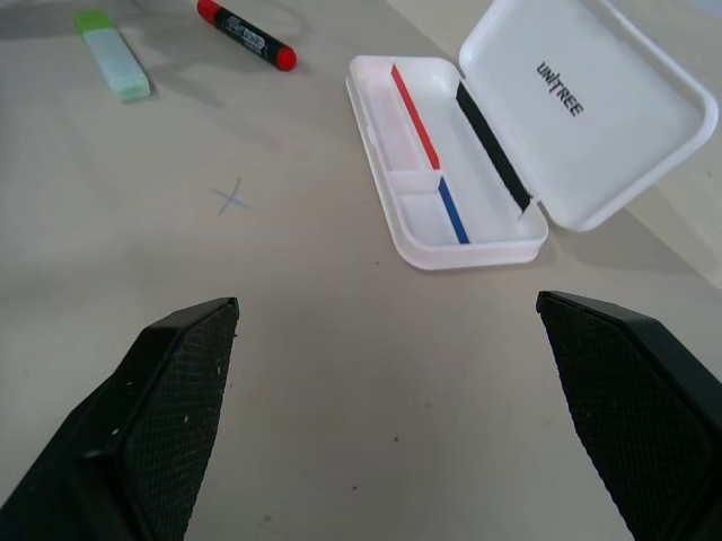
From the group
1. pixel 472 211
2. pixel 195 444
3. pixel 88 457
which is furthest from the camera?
pixel 472 211

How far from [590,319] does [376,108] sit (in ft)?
0.901

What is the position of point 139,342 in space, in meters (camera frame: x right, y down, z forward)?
(-0.035, 0.012, 0.072)

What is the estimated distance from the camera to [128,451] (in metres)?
0.057

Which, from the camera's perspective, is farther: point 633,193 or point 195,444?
point 633,193

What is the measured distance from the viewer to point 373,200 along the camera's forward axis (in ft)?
0.853

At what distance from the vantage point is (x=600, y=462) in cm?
7.8

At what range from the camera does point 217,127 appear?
0.295m

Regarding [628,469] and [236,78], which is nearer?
[628,469]

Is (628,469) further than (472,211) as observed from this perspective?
No

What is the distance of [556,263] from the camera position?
24.6cm

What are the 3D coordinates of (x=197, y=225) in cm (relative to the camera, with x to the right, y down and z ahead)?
(-8.5, -2.4, 24.0)

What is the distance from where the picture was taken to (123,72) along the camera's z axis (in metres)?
0.303

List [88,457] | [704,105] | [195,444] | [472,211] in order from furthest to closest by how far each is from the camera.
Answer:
1. [472,211]
2. [704,105]
3. [195,444]
4. [88,457]

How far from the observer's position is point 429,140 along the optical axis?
12.03 inches

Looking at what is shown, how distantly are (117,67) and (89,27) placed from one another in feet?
0.193

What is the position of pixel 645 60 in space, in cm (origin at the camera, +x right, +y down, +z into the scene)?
(14.6, -10.5, 22.1)

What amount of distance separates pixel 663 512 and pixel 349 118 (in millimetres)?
293

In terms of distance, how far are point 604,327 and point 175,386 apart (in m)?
0.072

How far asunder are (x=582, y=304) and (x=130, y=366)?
8.0cm

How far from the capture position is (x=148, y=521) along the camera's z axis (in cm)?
6.0

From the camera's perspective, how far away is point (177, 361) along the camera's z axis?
0.229ft
